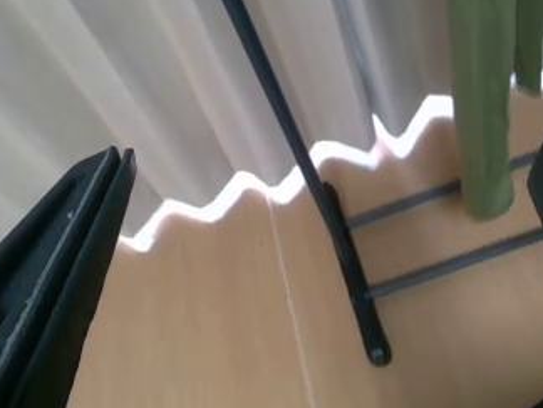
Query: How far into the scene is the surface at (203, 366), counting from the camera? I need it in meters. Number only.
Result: 0.960
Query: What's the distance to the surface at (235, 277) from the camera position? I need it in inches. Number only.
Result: 40.5
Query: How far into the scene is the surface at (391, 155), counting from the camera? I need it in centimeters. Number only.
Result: 105.5
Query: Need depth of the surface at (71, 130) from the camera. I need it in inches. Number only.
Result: 36.6
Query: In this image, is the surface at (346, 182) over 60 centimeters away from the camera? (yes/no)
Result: Yes
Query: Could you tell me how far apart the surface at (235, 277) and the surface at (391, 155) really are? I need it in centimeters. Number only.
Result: 38.4
